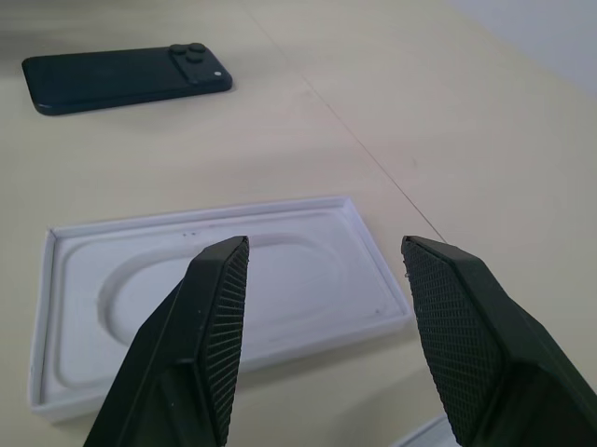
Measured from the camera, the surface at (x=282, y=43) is 0.429m away.
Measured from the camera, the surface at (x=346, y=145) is 0.310m away.
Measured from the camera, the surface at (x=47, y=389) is 0.147m away.
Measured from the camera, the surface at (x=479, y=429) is 0.064m away.
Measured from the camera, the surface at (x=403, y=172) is 0.296m away.
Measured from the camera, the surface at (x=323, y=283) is 0.206m away.
